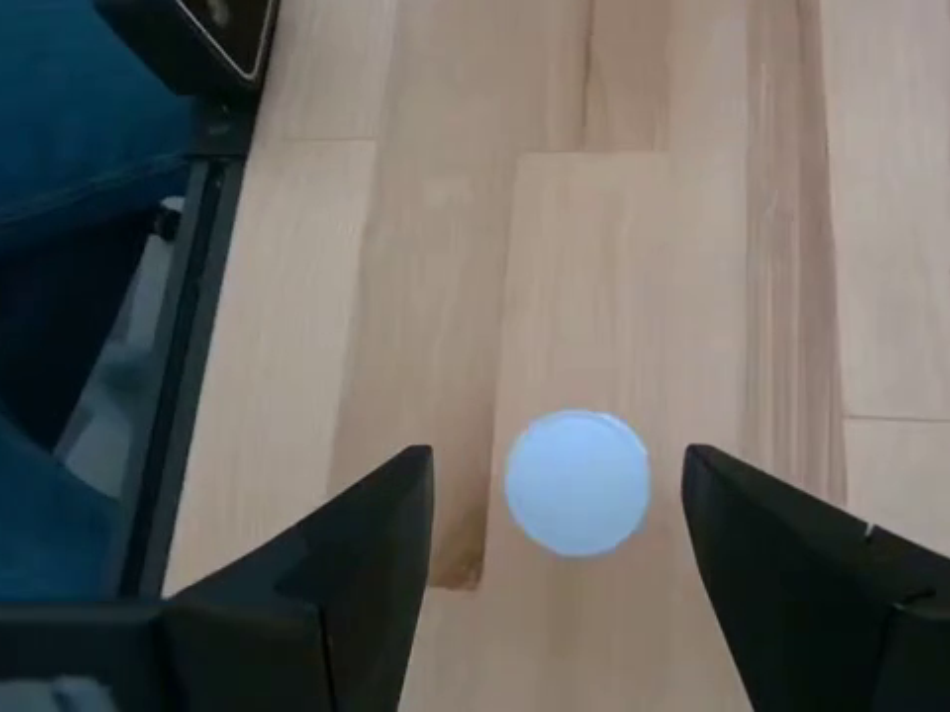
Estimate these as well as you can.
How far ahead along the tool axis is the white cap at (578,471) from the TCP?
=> 0.5 centimetres
